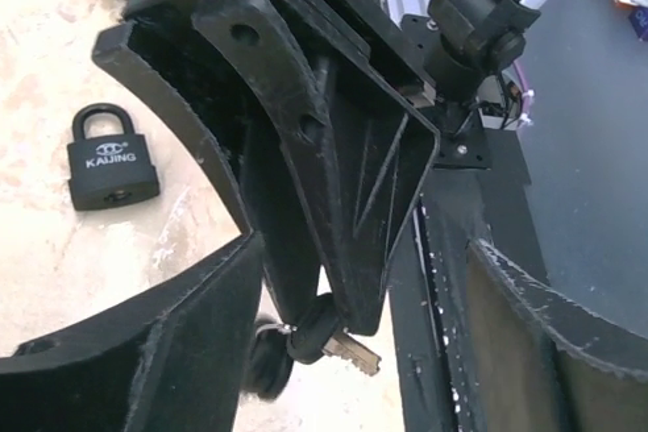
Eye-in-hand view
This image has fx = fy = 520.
From the end effector fingertips to the black padlock it is 29 centimeters.
